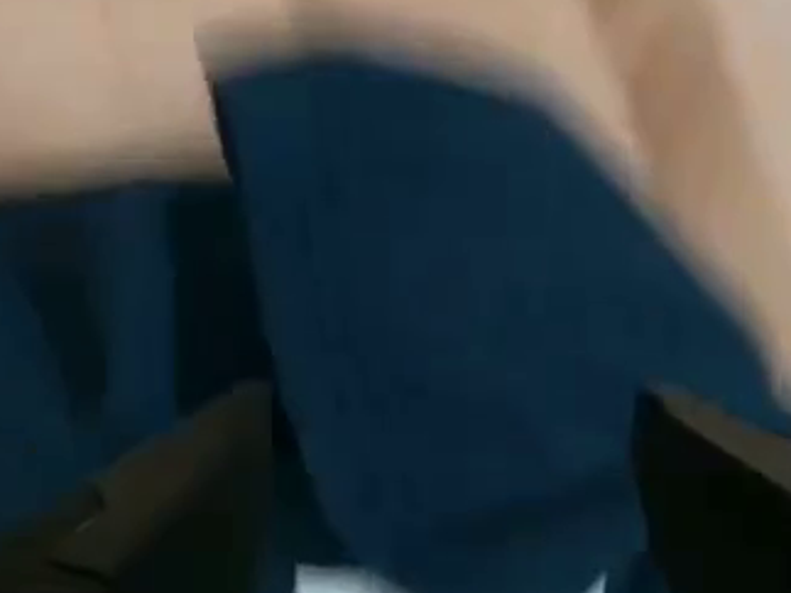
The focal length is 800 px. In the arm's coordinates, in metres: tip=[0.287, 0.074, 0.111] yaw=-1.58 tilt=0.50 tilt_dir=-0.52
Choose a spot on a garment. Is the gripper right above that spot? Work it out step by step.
Garment: pixel (55, 336)
Where the gripper would land: (319, 382)
Offset right in the image ≈ -0.069 m
Offset up in the image ≈ 0.012 m
Image right, in the arm's axes = (cos(yaw), sin(yaw)) = (cos(-1.58), sin(-1.58)) = (-0.009, -1.000)
Image up, in the arm's axes = (-sin(yaw), cos(yaw)) = (1.000, -0.009)
Move = offset right × image right + offset up × image up = -0.069 × (-0.009, -1.000) + 0.012 × (1.000, -0.009) = (0.013, 0.069) m
Target = tip + move = (0.287, 0.074) + (0.013, 0.069) = (0.300, 0.143) m
Length of the move = √(0.013² + 0.069²) = 0.070 m
Lined up (within 0.02 m)? 0.070 ≥ 0.02, so no
